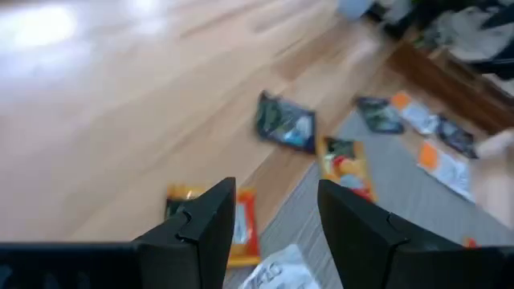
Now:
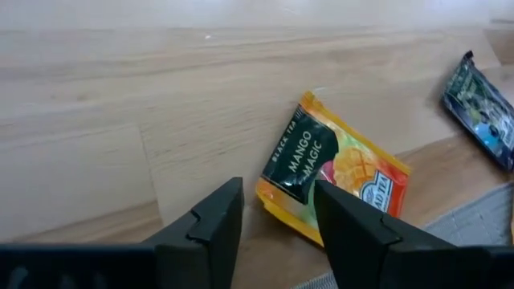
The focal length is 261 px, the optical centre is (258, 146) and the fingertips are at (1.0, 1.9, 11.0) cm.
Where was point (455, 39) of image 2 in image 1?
[253, 86]
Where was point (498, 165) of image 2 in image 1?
[306, 151]
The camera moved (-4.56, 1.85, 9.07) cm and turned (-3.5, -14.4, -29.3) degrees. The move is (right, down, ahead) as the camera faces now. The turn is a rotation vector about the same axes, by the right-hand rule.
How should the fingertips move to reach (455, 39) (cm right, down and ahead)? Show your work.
Match in image 1: (253, 86)
Lens distortion: small
With the camera's turn undone = (253, 86) rotated by (3.5, 14.4, 29.3) degrees = (354, 89)
Shift in x = 354 - 455 = -101 px
Pixels from centre = 354 - 258 = 96 px
Depth = (focal length × move right - pixels from centre × move ahead) / shift = (261 × (-4.56) - 96 × 9.07) / (-101) = (-1190.16 - 870.72) / (-101) = -2060.88 / (-101) = 20.4 cm
Right of the camera ≈ 15.6 cm
Down from the camera ≈ -8.5 cm
From the fingertips = (right, down, depth) - fingertips = (15.6, -8.5, 20.4) - (1.0, 1.9, 11.0) = (14.6, -10.4, 9.4) cm
If I closed now, would that point be between the fingertips? no
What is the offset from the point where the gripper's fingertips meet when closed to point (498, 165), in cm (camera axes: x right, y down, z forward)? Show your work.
Match in image 1: (306, 151)
Lens distortion: small
With the camera's turn undone = (306, 151) rotated by (3.5, 14.4, 29.3) degrees = (370, 177)
Shift in x = 370 - 498 = -128 px
Pixels from centre = 370 - 258 = 112 px
Depth = (focal length × move right - pixels from centre × move ahead) / shift = (261 × (-4.56) - 112 × 9.07) / (-128) = (-1190.16 - 1015.84) / (-128) = -2206 / (-128) = 17.2 cm
Right of the camera ≈ 16.0 cm
Down from the camera ≈ 1.3 cm
From the fingertips = (right, down, depth) - fingertips = (16.0, 1.3, 17.2) - (1.0, 1.9, 11.0) = (15.0, -0.6, 6.2) cm
If I closed now, would that point be between the fingertips? no
